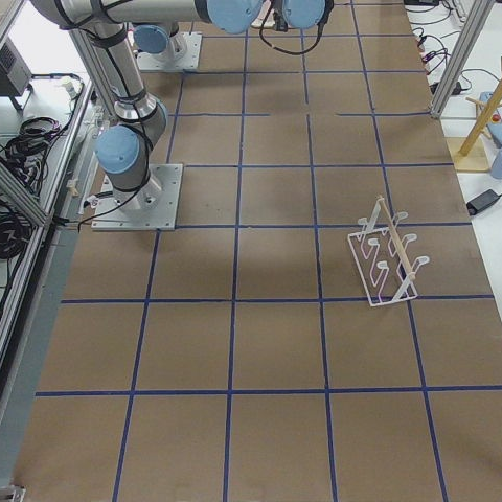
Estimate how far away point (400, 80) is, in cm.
151.3
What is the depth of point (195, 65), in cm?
154.7
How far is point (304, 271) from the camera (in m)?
1.10
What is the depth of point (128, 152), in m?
1.02
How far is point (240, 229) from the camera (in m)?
1.18
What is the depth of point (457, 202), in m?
1.22
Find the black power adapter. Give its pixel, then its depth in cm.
(488, 198), 130.0 cm
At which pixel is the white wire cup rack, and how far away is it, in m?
(381, 251), 1.136 m
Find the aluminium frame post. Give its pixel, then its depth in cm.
(473, 27), 112.3 cm
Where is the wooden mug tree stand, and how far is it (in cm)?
(474, 152), 140.2 cm
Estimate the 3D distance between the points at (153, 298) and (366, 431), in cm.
64.3
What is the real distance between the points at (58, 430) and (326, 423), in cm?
63.1
